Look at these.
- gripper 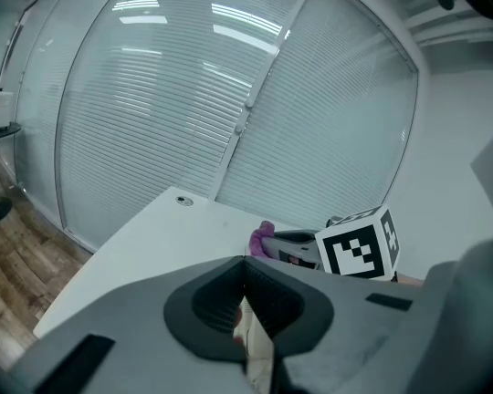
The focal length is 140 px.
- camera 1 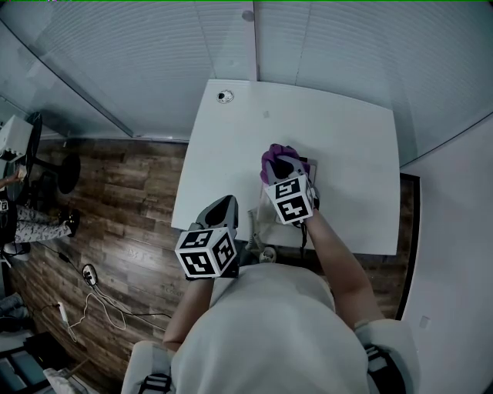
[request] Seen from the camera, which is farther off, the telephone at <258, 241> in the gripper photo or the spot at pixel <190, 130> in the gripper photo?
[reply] spot at pixel <190, 130> in the gripper photo
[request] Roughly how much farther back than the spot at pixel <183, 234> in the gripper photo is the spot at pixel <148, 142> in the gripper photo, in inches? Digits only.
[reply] 6
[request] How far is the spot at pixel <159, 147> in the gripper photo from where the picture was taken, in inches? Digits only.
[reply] 21
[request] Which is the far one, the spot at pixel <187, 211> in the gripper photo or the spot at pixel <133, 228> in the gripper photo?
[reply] spot at pixel <187, 211> in the gripper photo
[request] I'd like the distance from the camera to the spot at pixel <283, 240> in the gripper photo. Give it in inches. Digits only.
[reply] 9
